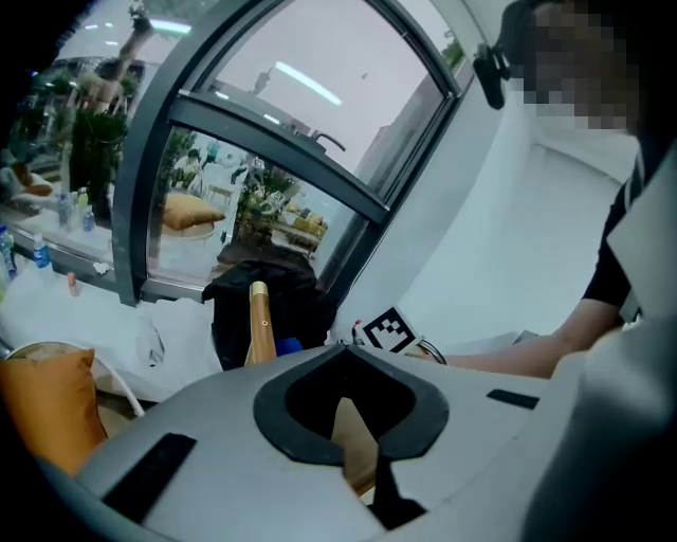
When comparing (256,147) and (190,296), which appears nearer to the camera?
(256,147)

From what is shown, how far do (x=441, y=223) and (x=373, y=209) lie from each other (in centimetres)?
27.8

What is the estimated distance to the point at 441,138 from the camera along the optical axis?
540 millimetres

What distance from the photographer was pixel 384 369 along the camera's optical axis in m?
0.067

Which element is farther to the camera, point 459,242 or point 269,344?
point 459,242

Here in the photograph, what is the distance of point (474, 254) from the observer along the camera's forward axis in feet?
1.438

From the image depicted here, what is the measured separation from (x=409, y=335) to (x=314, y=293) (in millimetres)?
479

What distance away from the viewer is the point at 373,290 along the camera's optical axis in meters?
0.690

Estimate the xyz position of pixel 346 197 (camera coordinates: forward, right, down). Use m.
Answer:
(0.569, 0.027, -0.268)

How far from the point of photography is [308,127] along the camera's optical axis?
16.01 inches

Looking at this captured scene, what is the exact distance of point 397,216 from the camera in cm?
66.9

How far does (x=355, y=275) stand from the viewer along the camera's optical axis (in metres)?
0.768

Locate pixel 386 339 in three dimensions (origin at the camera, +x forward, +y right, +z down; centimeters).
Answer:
(18.3, 5.8, 8.7)

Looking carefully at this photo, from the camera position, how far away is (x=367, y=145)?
522mm

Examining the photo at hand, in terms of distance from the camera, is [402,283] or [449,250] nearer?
[449,250]

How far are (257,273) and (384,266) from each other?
501 mm

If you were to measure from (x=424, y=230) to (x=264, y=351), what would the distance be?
2.069 ft

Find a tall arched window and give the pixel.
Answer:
[248, 121]
